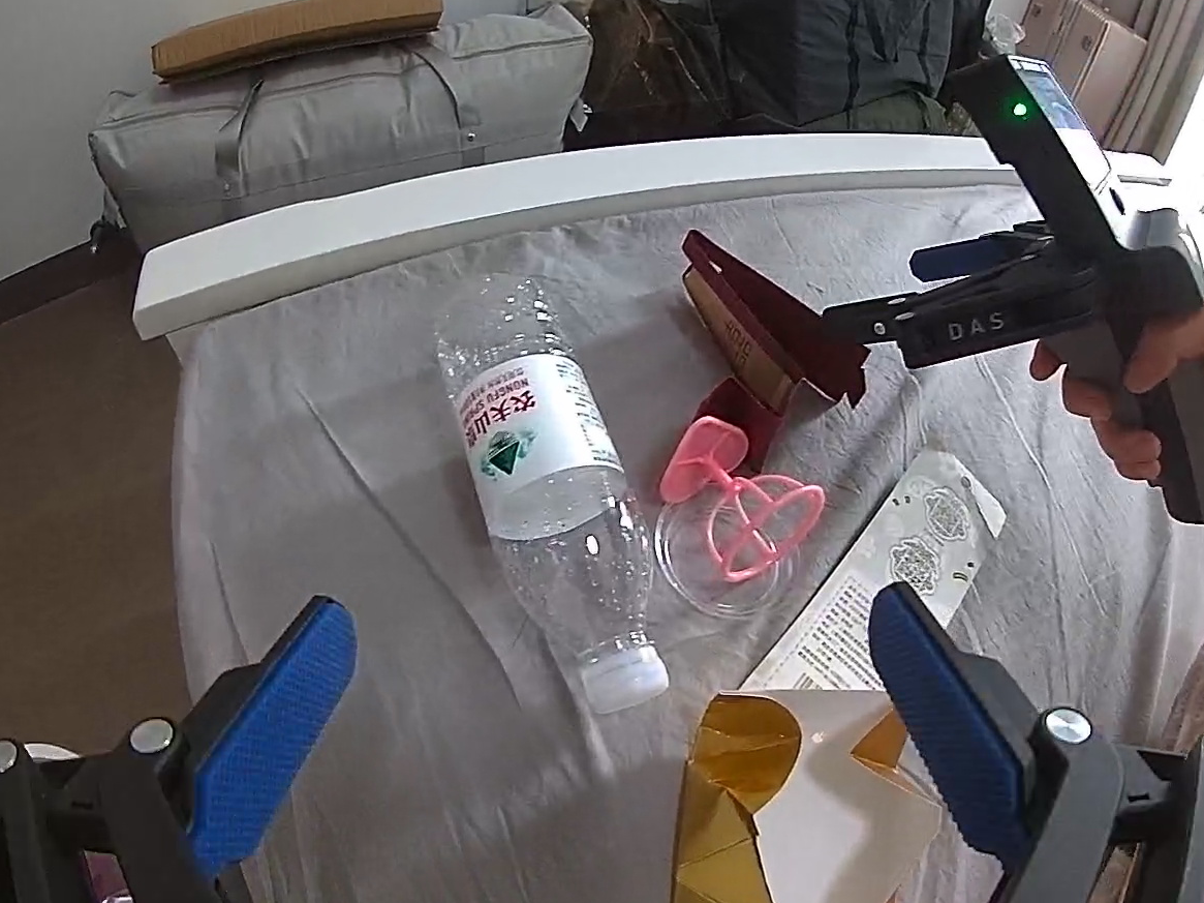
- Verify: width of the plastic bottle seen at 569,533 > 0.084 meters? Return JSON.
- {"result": false}
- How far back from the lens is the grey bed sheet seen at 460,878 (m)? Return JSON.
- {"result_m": 0.198}
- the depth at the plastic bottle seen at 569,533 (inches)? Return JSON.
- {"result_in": 9.4}
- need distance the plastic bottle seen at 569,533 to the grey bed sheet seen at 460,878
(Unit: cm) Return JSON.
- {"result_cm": 15.0}
